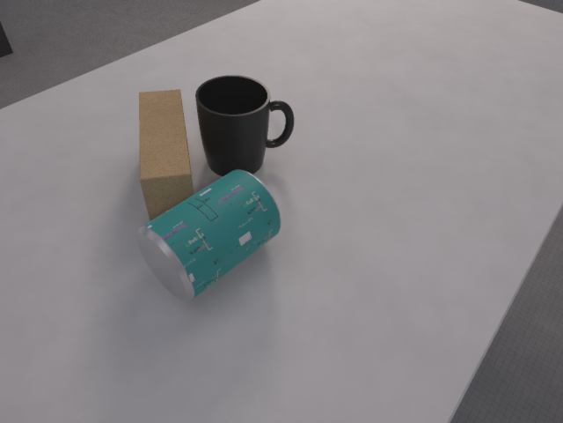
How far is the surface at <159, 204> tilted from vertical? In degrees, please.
0

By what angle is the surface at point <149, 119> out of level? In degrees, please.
0

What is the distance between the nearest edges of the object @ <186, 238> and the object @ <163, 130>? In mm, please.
5

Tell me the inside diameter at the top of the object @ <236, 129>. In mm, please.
72

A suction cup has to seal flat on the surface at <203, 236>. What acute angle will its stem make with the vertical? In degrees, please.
33

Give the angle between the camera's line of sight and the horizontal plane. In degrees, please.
47

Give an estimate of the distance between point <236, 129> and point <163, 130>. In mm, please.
72

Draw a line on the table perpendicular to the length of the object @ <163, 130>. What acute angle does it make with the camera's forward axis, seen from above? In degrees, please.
77

